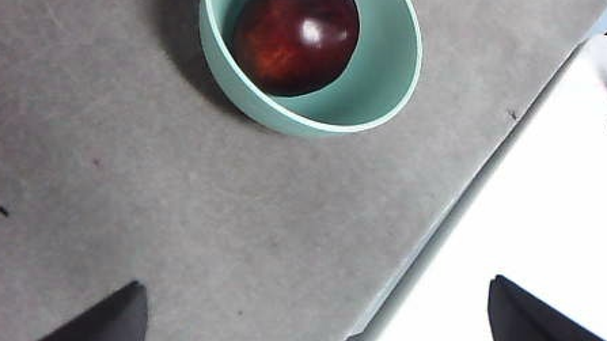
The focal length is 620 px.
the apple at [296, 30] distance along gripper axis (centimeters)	19
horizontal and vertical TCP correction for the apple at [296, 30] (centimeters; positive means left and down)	+1, -2
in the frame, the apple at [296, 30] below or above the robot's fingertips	above
